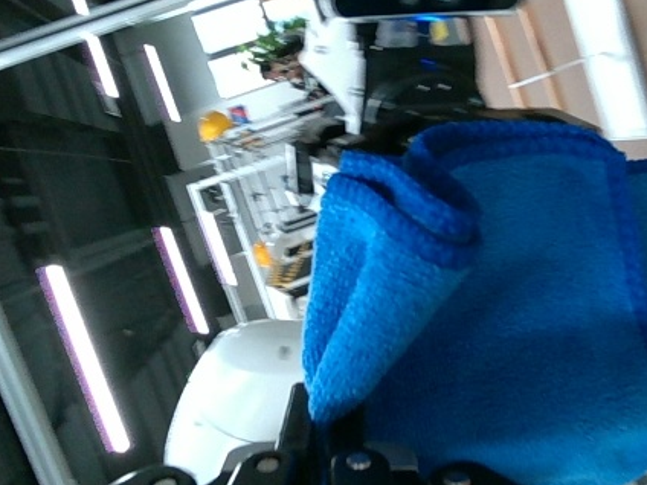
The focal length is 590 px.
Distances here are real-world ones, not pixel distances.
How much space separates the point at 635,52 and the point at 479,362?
66.6 cm

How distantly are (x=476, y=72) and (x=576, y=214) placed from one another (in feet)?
0.560

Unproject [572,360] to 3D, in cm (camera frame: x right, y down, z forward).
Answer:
(6.5, 3.1, 15.1)

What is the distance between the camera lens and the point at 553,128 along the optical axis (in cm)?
15.0

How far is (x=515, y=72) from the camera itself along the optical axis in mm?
989

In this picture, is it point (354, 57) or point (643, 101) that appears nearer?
point (354, 57)

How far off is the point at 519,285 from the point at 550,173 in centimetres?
3.1

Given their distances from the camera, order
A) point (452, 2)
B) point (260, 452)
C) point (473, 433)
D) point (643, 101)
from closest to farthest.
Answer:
point (260, 452), point (473, 433), point (452, 2), point (643, 101)

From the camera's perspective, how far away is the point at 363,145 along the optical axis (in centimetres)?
30.1

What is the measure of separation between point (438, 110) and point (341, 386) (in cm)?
19.3

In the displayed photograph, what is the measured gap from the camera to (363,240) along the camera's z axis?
0.422 feet

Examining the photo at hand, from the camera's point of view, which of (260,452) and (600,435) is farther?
(600,435)

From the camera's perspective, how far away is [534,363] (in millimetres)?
150

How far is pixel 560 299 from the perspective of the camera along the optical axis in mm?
152

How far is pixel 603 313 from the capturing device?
152 millimetres

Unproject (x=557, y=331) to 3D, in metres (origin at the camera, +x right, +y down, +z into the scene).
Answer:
(0.061, 0.023, 0.151)

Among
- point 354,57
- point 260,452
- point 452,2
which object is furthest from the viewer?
point 354,57

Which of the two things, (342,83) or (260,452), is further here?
(342,83)

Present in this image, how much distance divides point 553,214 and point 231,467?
0.324ft

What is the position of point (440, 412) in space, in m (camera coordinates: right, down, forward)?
(0.029, 0.043, 0.149)

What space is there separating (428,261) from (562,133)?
0.060 meters

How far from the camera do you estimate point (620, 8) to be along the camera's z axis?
656 millimetres

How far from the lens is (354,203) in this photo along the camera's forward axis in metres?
0.128
